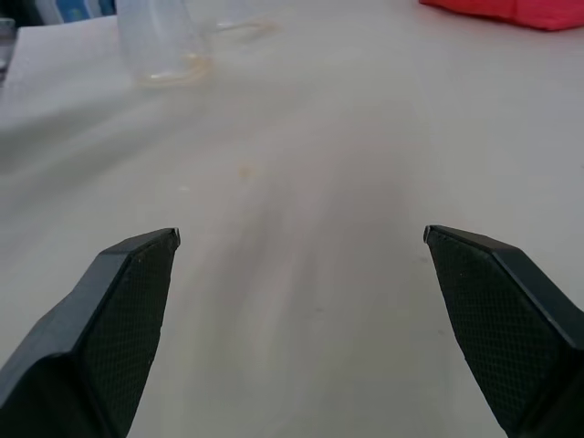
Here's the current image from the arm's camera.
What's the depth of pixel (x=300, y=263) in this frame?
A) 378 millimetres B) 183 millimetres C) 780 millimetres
B

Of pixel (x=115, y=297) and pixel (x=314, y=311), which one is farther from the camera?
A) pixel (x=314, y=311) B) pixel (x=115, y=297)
A

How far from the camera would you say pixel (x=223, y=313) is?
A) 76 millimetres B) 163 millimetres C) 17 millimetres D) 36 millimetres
B

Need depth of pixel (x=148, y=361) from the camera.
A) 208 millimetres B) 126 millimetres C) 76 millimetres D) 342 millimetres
C

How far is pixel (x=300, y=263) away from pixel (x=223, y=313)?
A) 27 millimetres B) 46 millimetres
B

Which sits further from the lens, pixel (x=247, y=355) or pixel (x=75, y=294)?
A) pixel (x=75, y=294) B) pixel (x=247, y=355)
B

